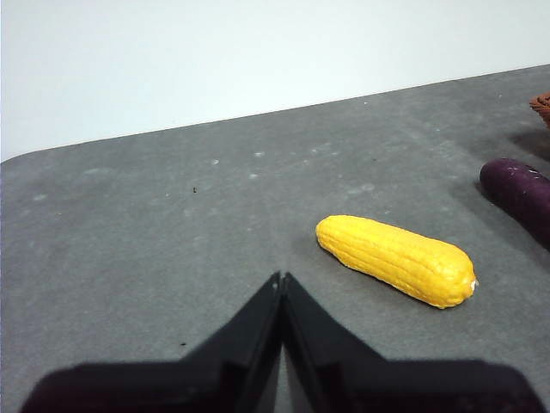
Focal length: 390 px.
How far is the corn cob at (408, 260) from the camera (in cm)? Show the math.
Physical size ≈ 13.5 cm
Edges: (319, 222), (474, 289)
Size in pixels = √((474 - 319)² + (289 - 222)²) = 169 px
Distance = focal length · physical size / size in pixels = 390 · 13.5 / 169 = 31.2 cm
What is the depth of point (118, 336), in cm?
29.2
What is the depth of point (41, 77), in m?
0.641
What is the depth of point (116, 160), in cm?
61.3
